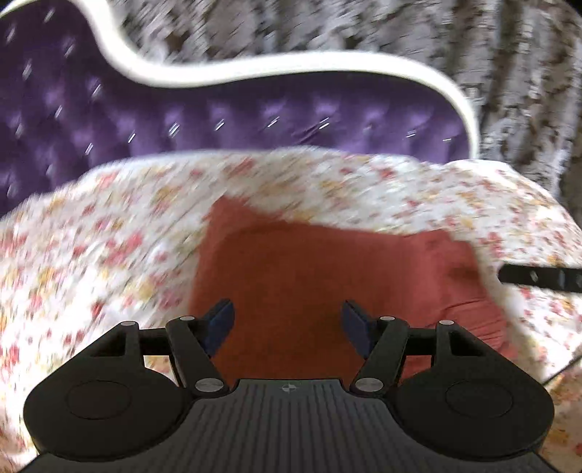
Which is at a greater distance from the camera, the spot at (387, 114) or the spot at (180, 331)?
the spot at (387, 114)
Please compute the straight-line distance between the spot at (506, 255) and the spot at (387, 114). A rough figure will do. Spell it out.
thirty-three centimetres
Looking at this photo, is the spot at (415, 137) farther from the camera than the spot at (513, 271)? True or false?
true
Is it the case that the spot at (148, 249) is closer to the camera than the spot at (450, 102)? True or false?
true
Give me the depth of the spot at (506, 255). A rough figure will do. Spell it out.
thirty centimetres
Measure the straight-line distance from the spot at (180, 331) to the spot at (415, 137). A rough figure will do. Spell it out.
fifty-six centimetres
